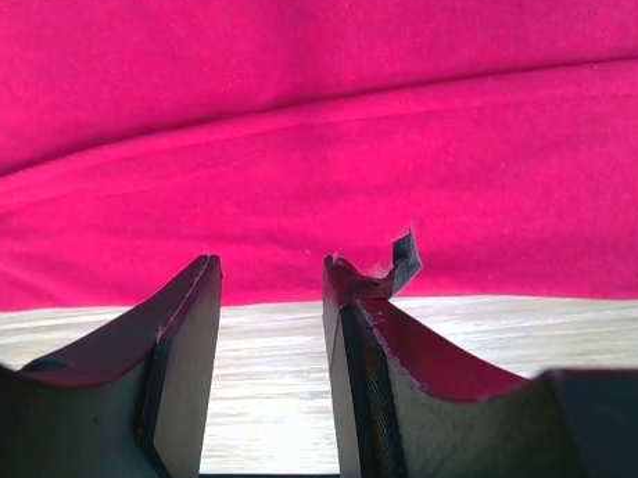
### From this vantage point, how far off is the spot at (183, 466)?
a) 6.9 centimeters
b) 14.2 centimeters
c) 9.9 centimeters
c)

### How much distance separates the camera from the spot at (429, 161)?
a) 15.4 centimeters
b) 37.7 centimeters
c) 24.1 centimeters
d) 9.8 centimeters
c)

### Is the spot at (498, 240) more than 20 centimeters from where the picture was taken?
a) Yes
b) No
a)

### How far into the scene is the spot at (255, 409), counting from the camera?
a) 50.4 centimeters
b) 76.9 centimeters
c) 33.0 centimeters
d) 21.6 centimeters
c)

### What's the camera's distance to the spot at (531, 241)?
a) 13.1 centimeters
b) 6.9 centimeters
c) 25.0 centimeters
c)

